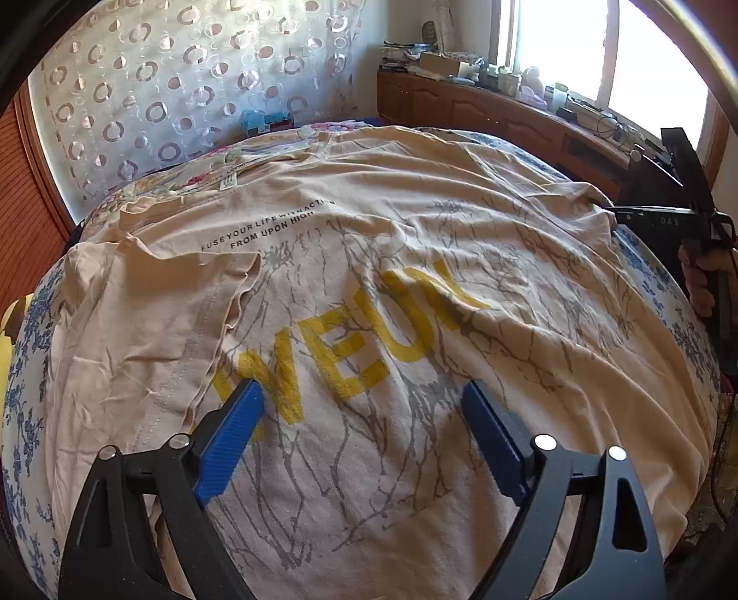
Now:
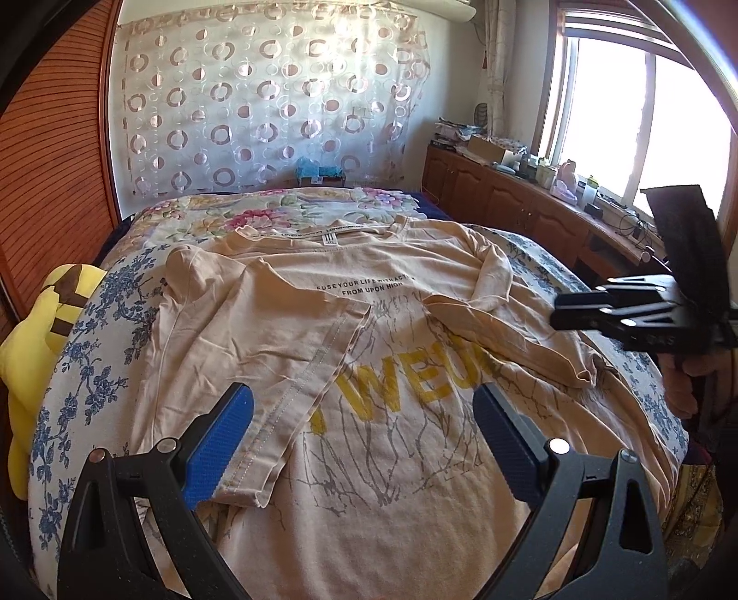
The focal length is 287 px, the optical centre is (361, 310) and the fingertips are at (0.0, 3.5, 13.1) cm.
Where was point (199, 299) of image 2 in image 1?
[81, 305]
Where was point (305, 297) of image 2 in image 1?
[178, 266]
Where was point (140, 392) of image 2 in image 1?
[46, 434]
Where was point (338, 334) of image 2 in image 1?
[211, 310]
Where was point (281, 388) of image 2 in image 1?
[143, 408]
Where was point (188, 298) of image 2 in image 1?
[76, 307]
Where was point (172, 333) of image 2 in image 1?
[62, 355]
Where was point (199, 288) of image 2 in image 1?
[83, 292]
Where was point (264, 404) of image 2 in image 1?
[129, 434]
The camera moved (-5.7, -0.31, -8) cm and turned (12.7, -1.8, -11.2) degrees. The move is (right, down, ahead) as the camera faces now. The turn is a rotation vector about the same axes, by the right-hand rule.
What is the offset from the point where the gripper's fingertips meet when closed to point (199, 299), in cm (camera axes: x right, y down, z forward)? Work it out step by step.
Same point in image 1: (81, 305)
Lens distortion: too large to triangulate
Depth by eye ≈ 21.9 cm
Right of the camera ≈ -14.0 cm
Down from the camera ≈ -1.0 cm
Offset = (right, down, depth) - fingertips = (-14.0, -1.0, 21.9) - (0.0, 3.5, 13.1) = (-14.0, -4.5, 8.8) cm
Would closing now pinch that exact spot? no
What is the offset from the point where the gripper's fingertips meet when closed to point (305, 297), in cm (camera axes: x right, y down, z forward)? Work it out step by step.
Same point in image 1: (178, 266)
Lens distortion: too large to triangulate
Depth by eye ≈ 23.4 cm
Right of the camera = (x - centre x) × depth / focal length = (305 - 361) × 23.4 / 287 = -4.6 cm
Down from the camera = (y - centre y) × depth / focal length = (297 - 310) × 23.4 / 287 = -1.1 cm
Offset = (right, down, depth) - fingertips = (-4.6, -1.1, 23.4) - (0.0, 3.5, 13.1) = (-4.6, -4.6, 10.3) cm
Would closing now pinch that exact spot? no
